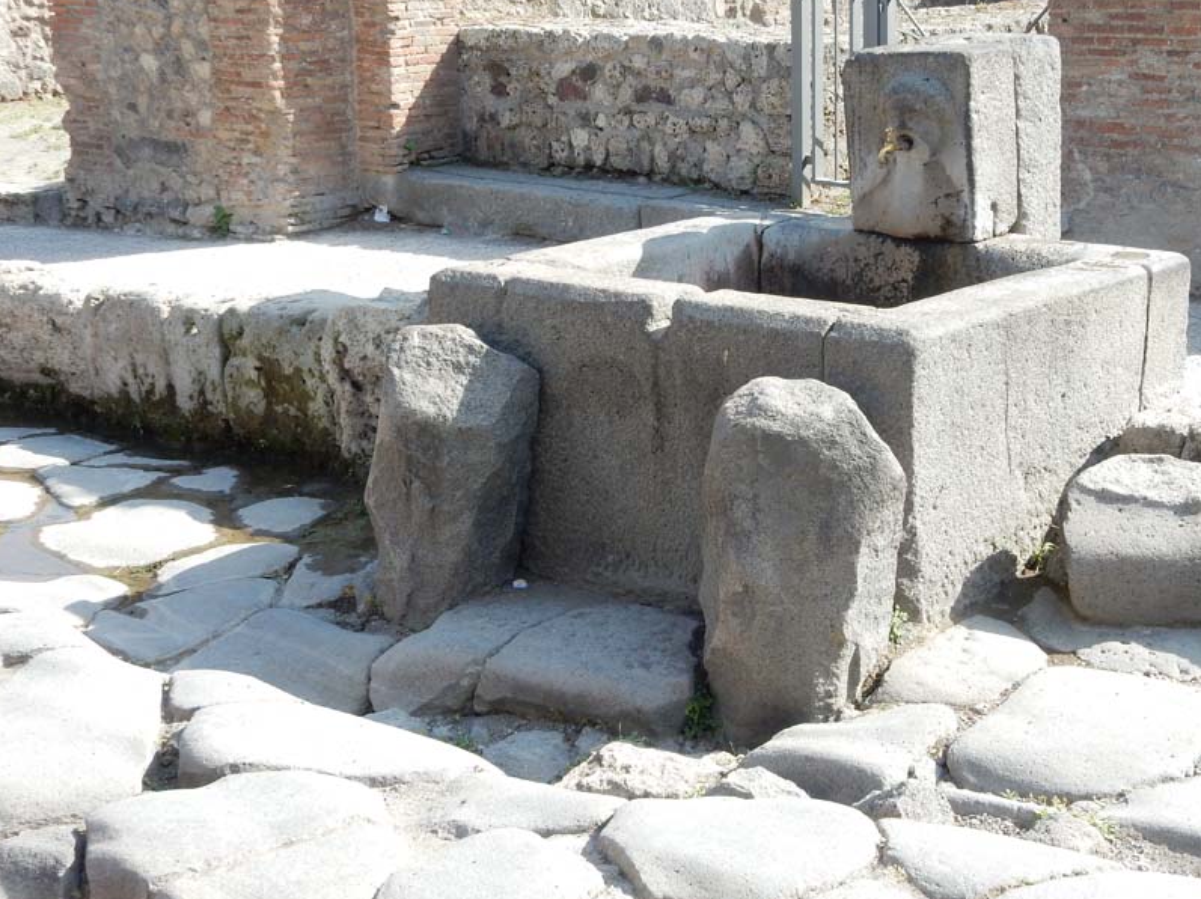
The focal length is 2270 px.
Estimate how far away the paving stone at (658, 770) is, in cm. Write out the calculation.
Opposite edges: (558, 782), (736, 759)
Physical size ≈ 40.0 cm
Apparent size = √((736 - 558)² + (782 - 759)²) = 179 px
Distance from the camera = focal length × physical size / apparent size = 2270 × 40.0 / 179 = 507.3 cm
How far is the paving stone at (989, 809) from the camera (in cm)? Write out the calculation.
Opposite edges: (944, 794), (1047, 814)
Physical size ≈ 22.1 cm
Apparent size = √((1047 - 944)² + (814 - 794)²) = 105 px
Distance from the camera = focal length × physical size / apparent size = 2270 × 22.1 / 105 = 477.8 cm
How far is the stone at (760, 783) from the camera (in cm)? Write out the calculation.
Opposite edges: (711, 791), (804, 789)
Physical size ≈ 20.3 cm
Apparent size = √((804 - 711)² + (791 - 789)²) = 93 px
Distance from the camera = focal length × physical size / apparent size = 2270 × 20.3 / 93 = 495.5 cm
